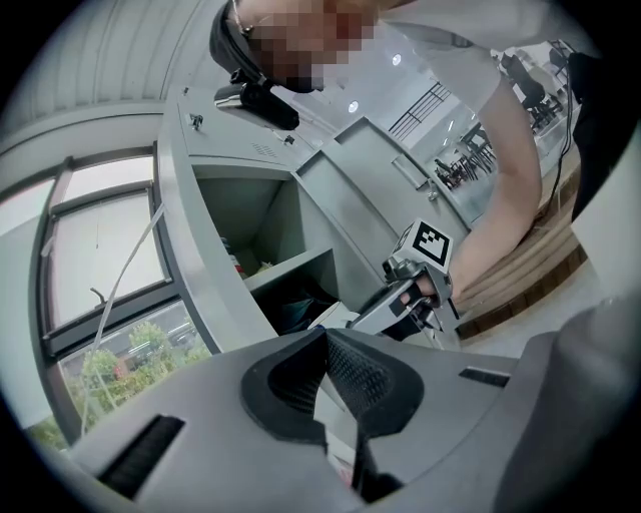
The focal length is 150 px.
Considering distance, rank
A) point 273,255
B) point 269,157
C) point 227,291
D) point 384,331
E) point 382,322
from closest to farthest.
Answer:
point 227,291 → point 382,322 → point 384,331 → point 269,157 → point 273,255

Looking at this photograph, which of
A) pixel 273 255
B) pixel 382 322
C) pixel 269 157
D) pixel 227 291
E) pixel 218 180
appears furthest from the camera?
pixel 273 255

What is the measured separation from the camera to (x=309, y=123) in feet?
12.249

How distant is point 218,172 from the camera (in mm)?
225

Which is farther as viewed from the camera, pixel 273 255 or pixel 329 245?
pixel 273 255

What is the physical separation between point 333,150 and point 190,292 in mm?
390

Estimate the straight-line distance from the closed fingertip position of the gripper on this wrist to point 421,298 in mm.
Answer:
141

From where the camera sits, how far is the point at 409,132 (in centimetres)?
413.1

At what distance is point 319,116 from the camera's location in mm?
3718

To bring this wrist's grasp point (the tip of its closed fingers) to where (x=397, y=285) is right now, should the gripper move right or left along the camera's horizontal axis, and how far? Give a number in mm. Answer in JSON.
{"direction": "right", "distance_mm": 92}

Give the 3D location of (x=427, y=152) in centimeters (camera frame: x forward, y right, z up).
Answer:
(417.2, 379.3, 376.4)

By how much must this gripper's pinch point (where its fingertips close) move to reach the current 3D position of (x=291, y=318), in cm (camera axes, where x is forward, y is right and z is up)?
(25.5, -8.4, -10.2)

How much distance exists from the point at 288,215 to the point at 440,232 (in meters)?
0.375

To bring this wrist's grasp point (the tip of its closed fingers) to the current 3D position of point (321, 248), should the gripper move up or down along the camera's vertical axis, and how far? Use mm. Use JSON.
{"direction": "up", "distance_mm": 72}

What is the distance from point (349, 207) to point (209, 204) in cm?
32.9

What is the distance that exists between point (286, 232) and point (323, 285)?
194 mm

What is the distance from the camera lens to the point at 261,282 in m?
0.220

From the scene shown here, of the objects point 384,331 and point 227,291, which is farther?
point 384,331

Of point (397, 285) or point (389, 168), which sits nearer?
point (397, 285)

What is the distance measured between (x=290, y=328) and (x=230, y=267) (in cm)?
25.4

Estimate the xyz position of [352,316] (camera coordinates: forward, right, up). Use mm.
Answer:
(207, 43, -85)

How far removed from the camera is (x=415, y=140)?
414.8cm

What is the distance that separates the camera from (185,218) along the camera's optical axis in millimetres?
140

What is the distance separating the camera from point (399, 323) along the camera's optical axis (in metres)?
0.204

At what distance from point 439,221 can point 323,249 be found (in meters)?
0.269

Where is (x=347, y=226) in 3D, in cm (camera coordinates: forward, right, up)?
(34.4, 5.8, 6.9)

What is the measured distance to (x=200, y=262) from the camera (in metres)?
0.133
